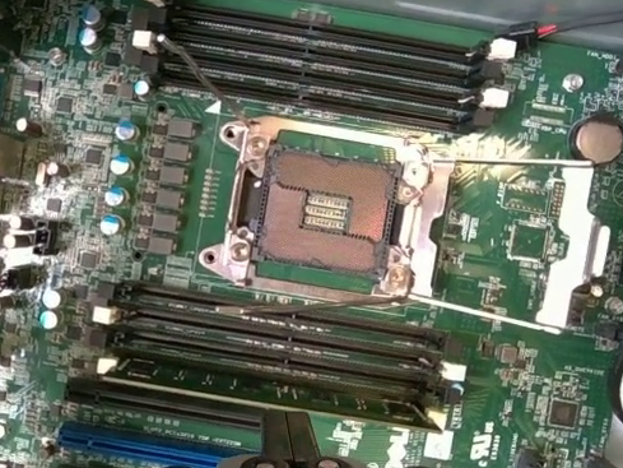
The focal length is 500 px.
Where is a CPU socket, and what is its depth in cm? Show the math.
Position in the image: (319, 208)
Endpoints: (230, 196), (429, 228)
Span in the image = √((429 − 230)² + (228 − 196)²) = 202 px
Physical span ≈ 8.6 cm
Distance = focal length × physical span / span in the image = 500 × 8.6 / 202 = 21.3 cm
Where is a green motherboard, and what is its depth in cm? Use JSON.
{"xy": [534, 394], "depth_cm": 22.3}
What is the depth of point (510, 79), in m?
0.221
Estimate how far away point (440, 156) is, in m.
0.221
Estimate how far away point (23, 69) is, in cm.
22.4
